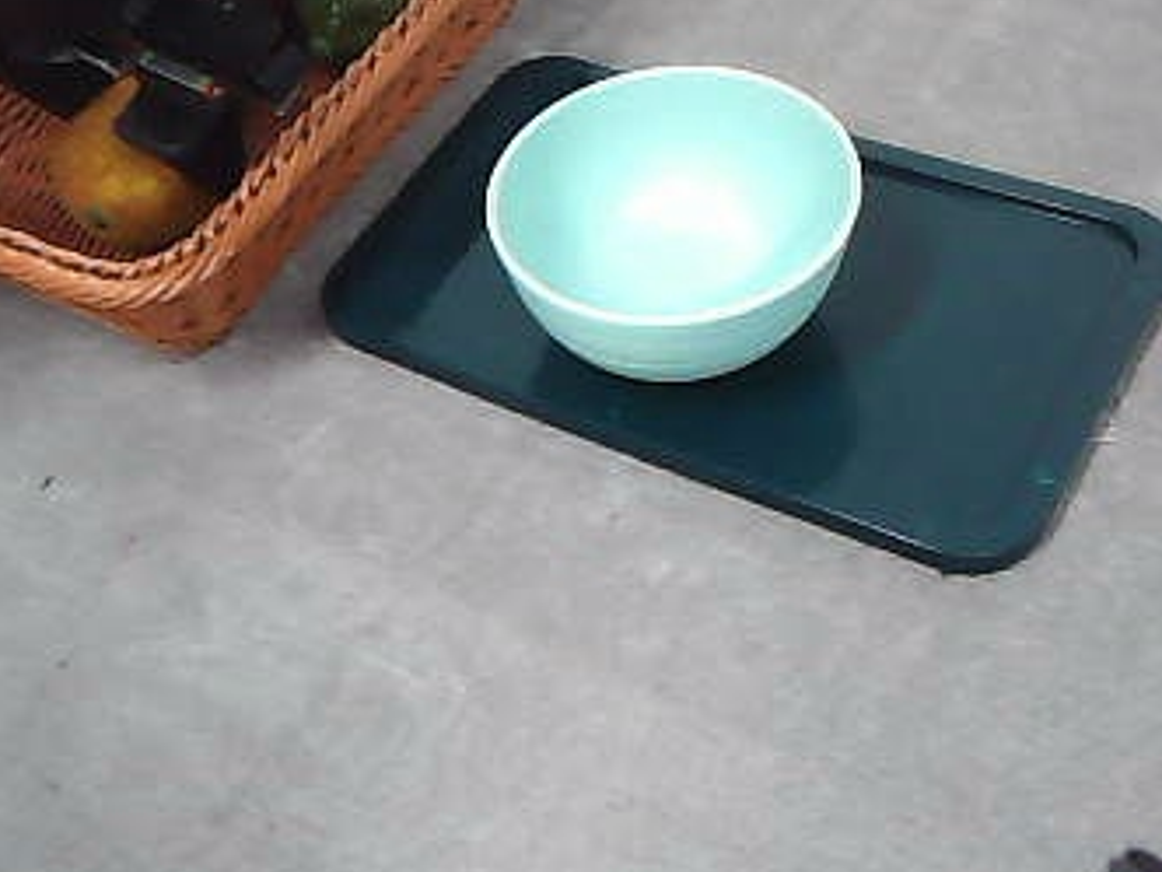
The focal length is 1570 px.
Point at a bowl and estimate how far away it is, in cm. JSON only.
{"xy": [677, 208], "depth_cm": 55.9}
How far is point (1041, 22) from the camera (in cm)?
62.0
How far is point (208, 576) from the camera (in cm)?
51.2
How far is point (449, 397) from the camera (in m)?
0.545
